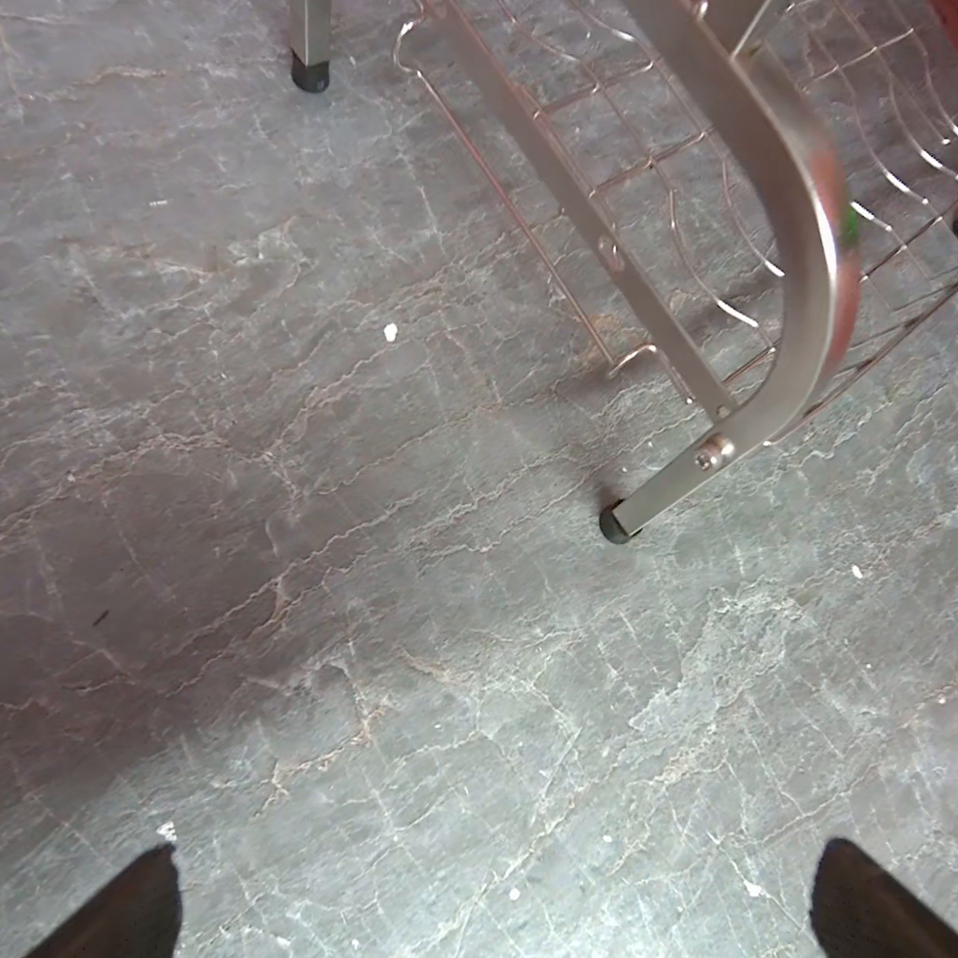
If a hook dragged the rack leg at <310, 60> horizontally until it reached the nearer side edge of the picture, would it move left or right? left
Which side of the frame, right or left, is free of the dish rack at <773, 199>? left
